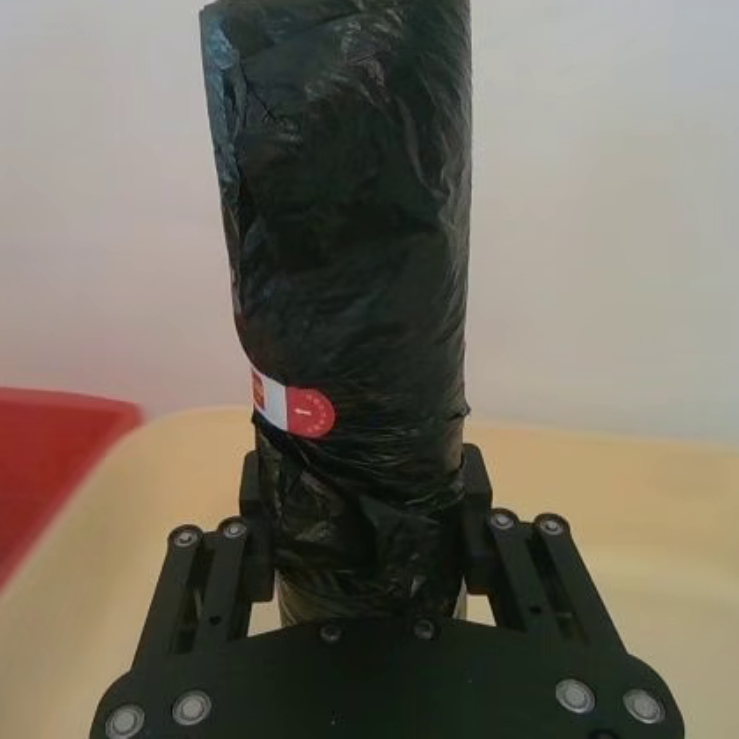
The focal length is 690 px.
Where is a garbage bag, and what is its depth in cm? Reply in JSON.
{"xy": [336, 88], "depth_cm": 10.2}
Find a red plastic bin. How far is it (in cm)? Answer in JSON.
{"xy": [32, 440], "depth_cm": 41.1}
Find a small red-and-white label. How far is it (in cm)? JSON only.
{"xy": [301, 412], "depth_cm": 13.4}
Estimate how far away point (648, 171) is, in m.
0.364
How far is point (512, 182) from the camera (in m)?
0.383
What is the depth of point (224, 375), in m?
0.475
